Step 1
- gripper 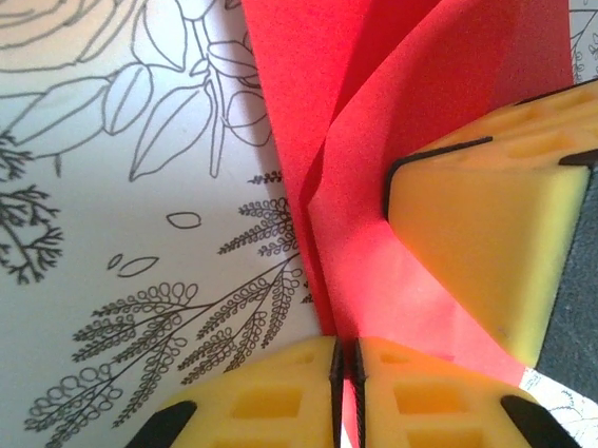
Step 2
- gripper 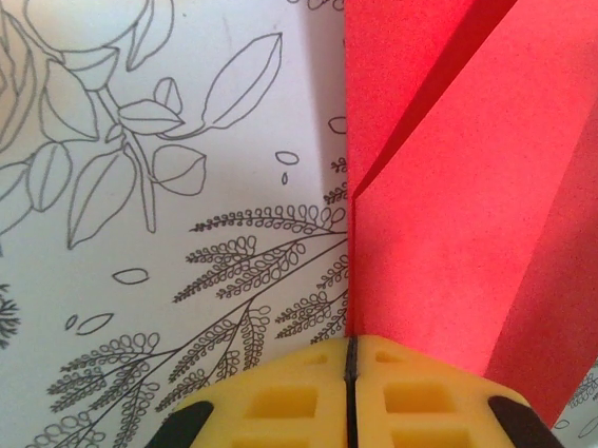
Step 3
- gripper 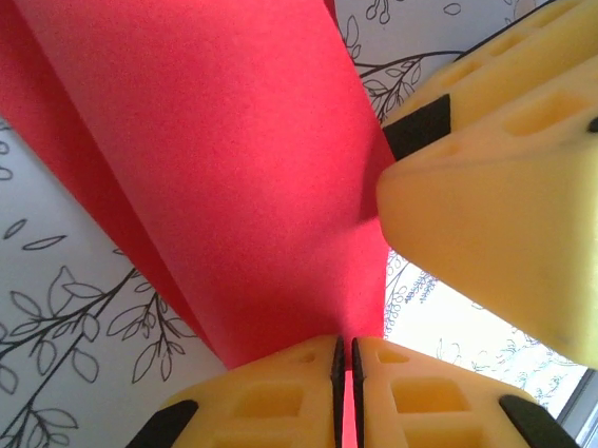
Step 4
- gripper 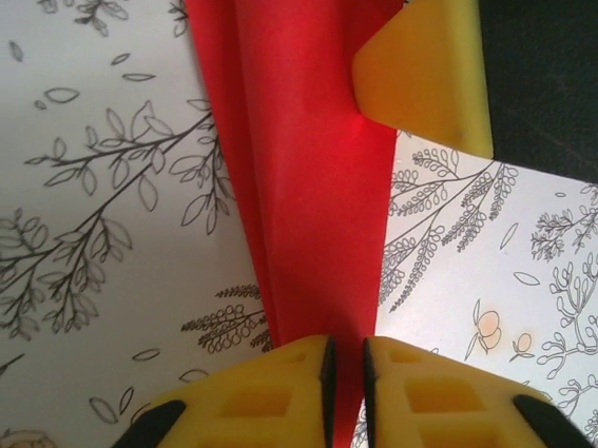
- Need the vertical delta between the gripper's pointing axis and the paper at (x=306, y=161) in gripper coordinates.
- up 3.9 centimetres
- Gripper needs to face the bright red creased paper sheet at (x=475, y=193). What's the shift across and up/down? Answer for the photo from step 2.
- right 2.8 centimetres / up 3.4 centimetres
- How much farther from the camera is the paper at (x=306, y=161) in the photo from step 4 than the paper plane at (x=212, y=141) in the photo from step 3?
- 2.5 centimetres
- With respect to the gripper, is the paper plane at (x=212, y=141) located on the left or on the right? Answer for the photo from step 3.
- left
